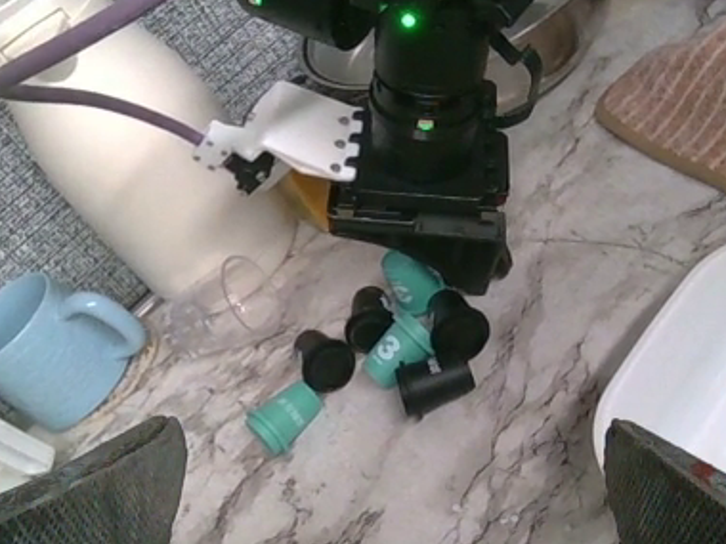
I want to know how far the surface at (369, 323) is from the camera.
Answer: 47.8 cm
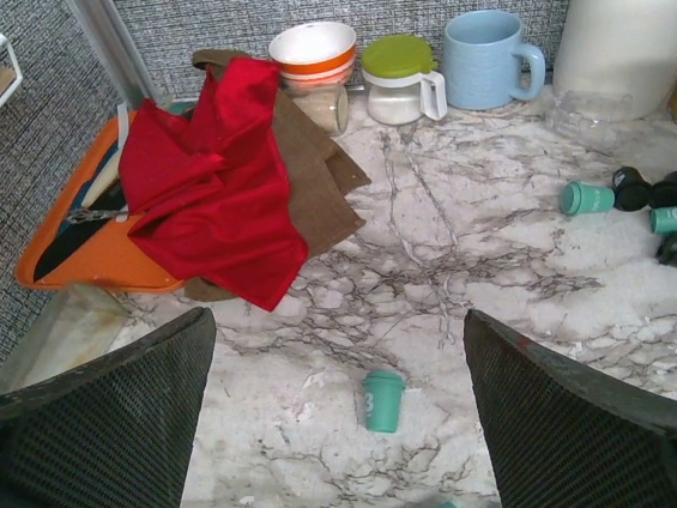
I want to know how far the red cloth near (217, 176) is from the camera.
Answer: 51.2 cm
